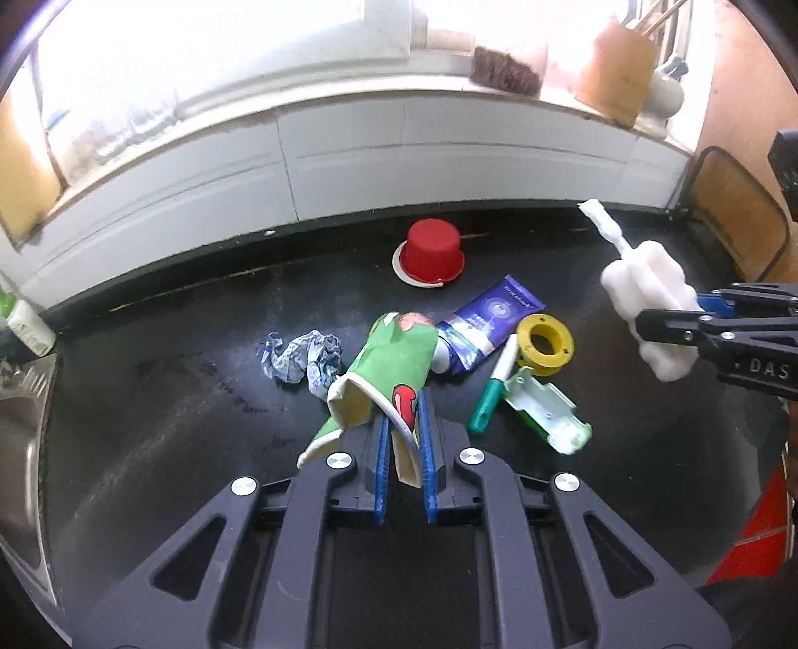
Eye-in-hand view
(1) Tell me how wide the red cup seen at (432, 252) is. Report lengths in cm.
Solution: 6.6 cm
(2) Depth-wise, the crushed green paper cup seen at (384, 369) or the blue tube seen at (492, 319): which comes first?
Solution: The crushed green paper cup
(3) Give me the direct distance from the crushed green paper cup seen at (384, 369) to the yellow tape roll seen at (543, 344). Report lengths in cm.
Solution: 20.0 cm
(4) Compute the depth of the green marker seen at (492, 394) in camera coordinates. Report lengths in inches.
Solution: 8.9 in
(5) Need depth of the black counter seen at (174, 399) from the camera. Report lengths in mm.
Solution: 227 mm
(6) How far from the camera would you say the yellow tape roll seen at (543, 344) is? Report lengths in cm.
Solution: 26.9 cm
